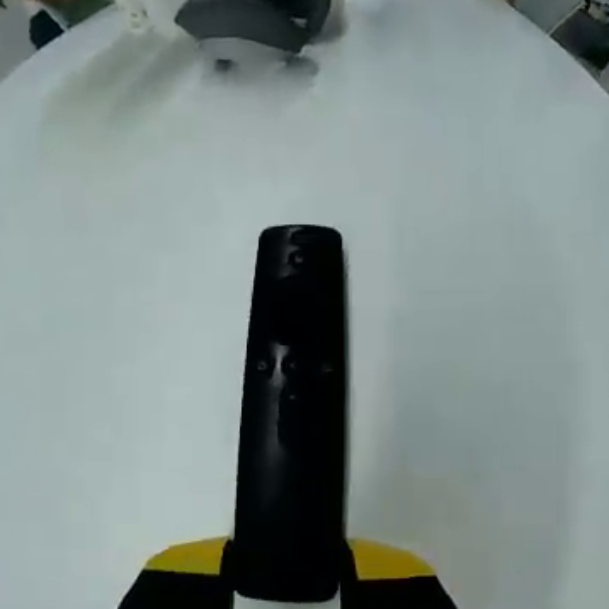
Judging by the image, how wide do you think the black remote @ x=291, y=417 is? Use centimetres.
Around 3.6 cm across.
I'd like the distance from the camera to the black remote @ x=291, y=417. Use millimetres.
Looks like 117 mm.
